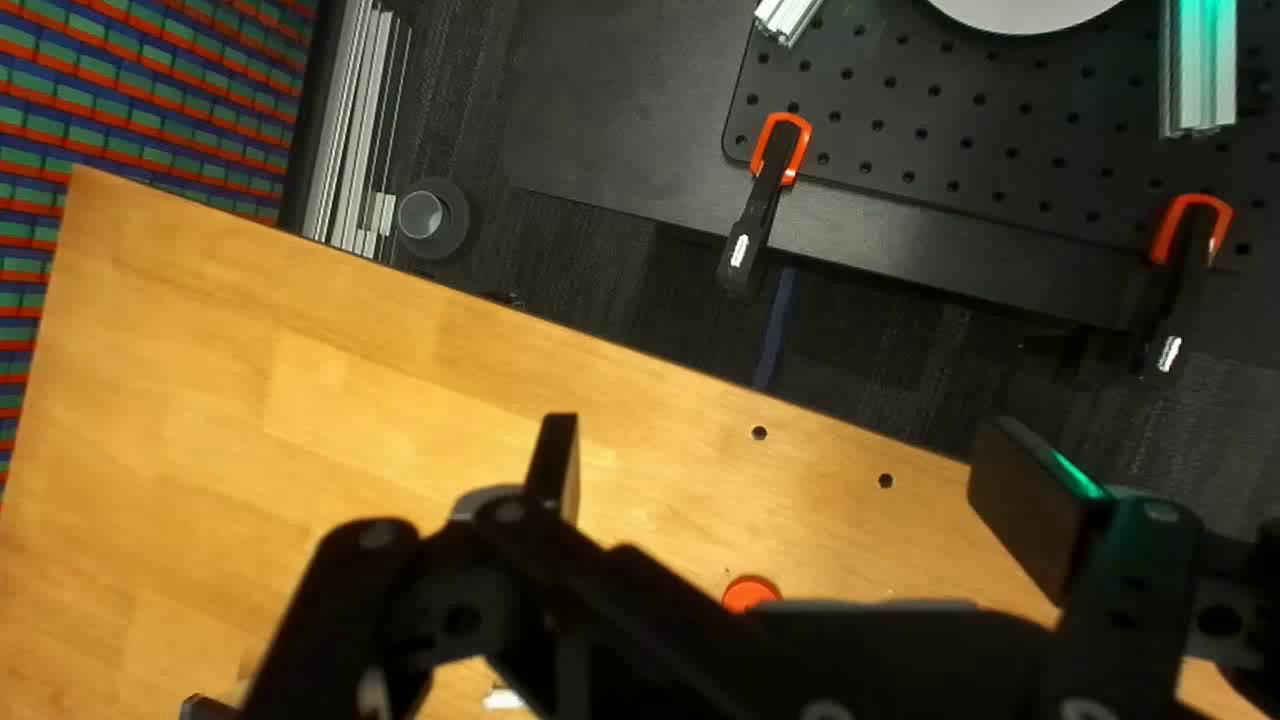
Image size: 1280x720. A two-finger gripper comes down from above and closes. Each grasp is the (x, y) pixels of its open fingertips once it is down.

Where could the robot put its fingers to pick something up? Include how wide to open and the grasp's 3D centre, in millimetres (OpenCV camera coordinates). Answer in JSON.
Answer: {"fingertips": [[1122, 275], [1213, 292]], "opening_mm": 46, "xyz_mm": [291, -45, 408]}

